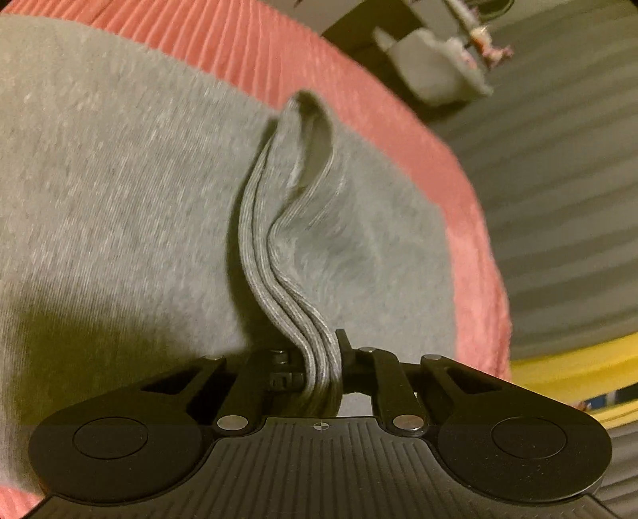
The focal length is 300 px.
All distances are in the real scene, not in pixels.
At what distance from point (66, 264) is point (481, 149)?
1.488 meters

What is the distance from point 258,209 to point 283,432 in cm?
10.0

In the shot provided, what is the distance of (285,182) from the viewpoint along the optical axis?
0.148m

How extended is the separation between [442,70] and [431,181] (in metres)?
0.899

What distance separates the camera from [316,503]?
4.2 cm

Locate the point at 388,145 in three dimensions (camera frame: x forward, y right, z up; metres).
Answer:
(0.351, 0.085, 0.158)

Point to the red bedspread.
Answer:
[399,120]

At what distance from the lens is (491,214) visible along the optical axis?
3.639 feet

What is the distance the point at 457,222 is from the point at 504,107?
1.140m

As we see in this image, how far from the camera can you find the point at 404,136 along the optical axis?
1.334 feet

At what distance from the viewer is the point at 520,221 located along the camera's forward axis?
100.6 centimetres

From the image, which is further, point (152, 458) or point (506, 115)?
point (506, 115)

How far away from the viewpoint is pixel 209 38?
18.2 cm

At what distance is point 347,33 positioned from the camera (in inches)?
40.09

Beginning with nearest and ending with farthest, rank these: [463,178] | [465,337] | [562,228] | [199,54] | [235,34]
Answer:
[199,54] < [235,34] < [465,337] < [463,178] < [562,228]

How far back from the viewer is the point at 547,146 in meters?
0.920

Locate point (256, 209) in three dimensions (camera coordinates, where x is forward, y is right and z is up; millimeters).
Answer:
(134, -31, 28)

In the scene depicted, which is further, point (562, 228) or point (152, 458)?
point (562, 228)
